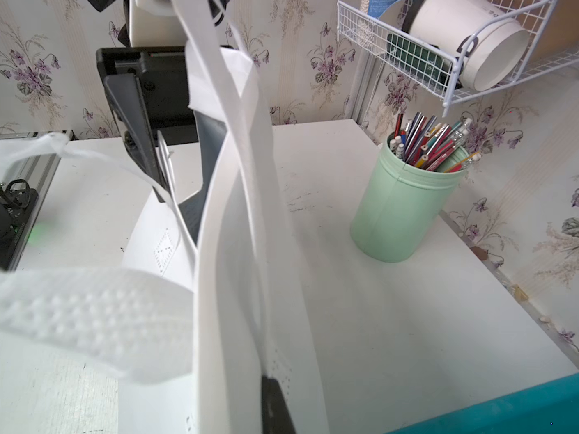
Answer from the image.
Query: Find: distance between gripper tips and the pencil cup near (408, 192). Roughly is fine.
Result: Approximately 33 centimeters.
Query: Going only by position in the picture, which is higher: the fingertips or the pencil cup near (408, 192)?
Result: The pencil cup near (408, 192).
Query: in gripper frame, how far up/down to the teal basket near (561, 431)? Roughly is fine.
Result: 19 centimeters down.
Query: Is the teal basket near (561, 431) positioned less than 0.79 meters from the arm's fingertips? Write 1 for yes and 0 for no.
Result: 1
